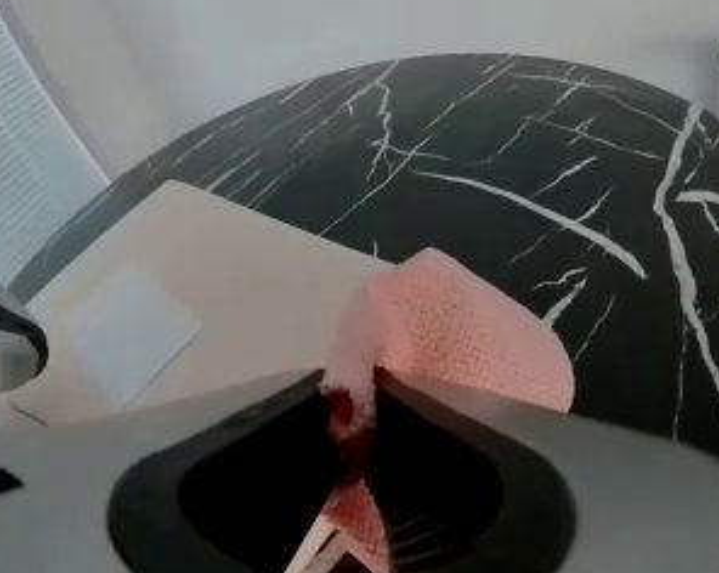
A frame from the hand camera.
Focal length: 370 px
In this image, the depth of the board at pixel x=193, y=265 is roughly 0.186 m.
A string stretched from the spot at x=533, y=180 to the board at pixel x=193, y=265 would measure 0.223 m.
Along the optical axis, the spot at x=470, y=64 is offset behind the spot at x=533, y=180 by 0.145 m.
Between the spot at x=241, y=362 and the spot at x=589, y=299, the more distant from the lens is the spot at x=589, y=299.
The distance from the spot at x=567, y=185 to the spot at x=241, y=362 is 0.221 m.
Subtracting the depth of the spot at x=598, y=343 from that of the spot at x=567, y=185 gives 0.061 m.
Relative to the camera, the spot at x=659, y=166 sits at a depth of 0.200 m.
